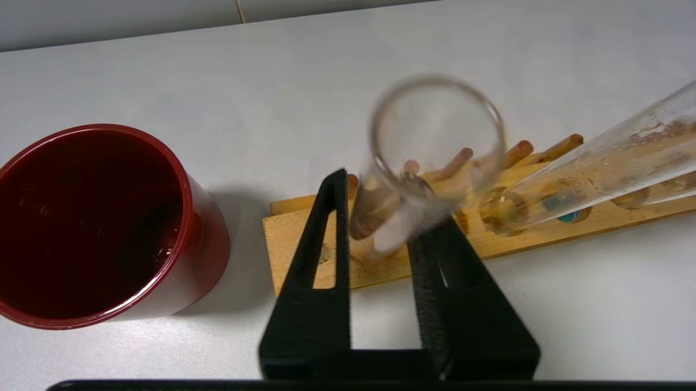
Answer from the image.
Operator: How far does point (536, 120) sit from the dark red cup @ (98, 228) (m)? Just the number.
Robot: 0.308
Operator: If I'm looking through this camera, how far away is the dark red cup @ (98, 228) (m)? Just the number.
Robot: 0.192
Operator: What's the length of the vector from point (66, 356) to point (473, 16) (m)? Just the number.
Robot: 0.385
